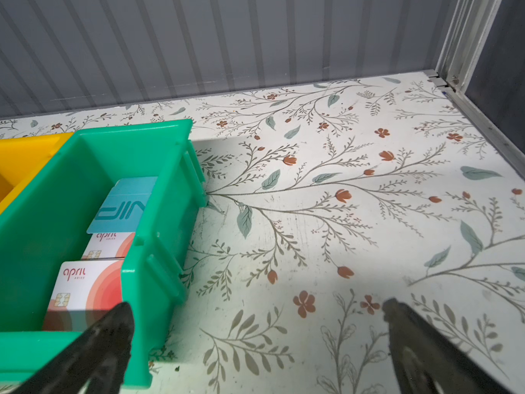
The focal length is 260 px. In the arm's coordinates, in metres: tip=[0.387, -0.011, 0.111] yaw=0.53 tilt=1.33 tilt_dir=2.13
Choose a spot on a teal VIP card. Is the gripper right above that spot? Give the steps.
Teal VIP card: pixel (122, 204)
Where the gripper would land: (282, 389)
Error right in the picture ≈ -0.150 m
Error up in the picture ≈ 0.132 m
Picture right, in the arm's axes = (cos(yaw), sin(yaw)) = (cos(0.53), sin(0.53)) = (0.863, 0.506)
Picture up, in the arm's axes = (-sin(yaw), cos(yaw)) = (-0.506, 0.863)
Move = error right × picture right + error up × picture up = -0.150 × (0.863, 0.506) + 0.132 × (-0.506, 0.863) = (-0.196, 0.038) m
Goal = tip + move = (0.387, -0.011) + (-0.196, 0.038) = (0.191, 0.027) m
Distance to move = √((-0.196)² + 0.038²) = 0.200 m
Lined up (within 0.02 m)? 0.200 ≥ 0.02, so no
